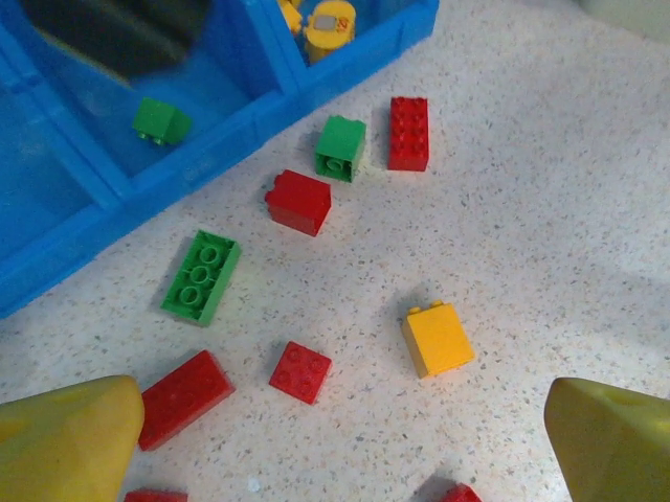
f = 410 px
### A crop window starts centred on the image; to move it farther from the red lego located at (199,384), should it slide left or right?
Right.

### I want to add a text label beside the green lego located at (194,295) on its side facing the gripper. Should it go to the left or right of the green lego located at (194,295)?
Right.

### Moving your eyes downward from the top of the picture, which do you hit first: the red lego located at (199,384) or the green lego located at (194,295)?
The green lego.

